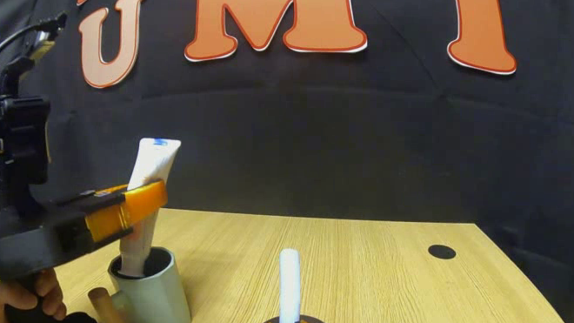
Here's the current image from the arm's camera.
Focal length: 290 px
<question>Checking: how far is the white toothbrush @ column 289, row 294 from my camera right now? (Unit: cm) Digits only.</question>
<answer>13.1</answer>
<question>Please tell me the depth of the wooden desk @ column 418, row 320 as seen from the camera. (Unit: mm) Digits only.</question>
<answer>248</answer>
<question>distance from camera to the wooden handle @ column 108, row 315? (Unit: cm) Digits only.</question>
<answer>17.7</answer>
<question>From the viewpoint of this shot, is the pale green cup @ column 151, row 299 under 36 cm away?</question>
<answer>yes</answer>
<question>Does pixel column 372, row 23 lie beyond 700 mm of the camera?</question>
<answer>no</answer>
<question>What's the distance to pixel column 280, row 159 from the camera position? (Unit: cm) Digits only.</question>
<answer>58.4</answer>
